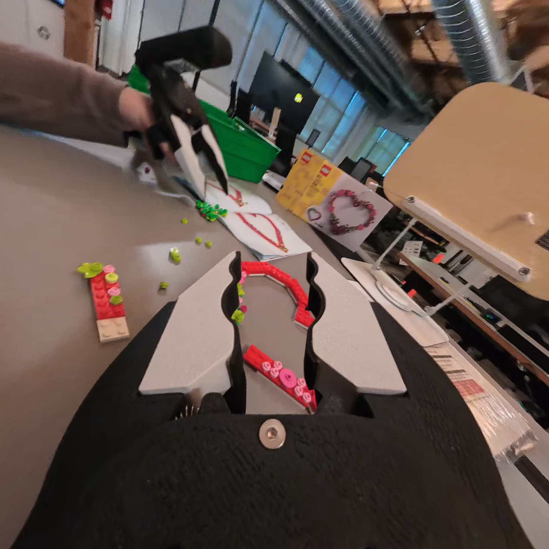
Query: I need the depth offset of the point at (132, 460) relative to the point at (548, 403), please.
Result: -104.1 cm.
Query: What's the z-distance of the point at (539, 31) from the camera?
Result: 309.1 cm.
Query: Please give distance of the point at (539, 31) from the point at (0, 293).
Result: 576.7 cm.
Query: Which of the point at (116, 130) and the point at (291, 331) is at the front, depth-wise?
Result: The point at (291, 331).
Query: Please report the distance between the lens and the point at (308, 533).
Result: 3.8 cm.
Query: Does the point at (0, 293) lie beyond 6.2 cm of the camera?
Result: Yes.
